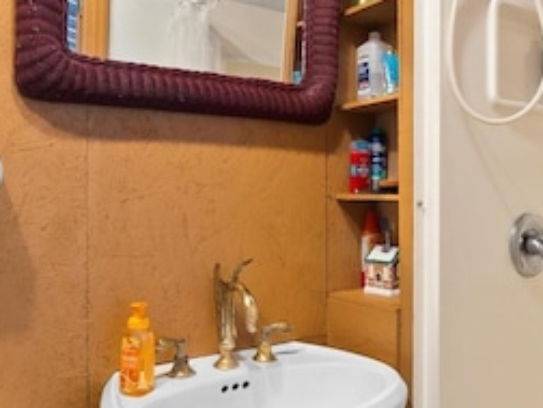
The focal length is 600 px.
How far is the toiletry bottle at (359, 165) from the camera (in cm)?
146.3
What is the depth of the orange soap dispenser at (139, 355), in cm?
110.4
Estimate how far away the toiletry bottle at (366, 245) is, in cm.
148.7
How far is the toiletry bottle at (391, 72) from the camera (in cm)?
139.3
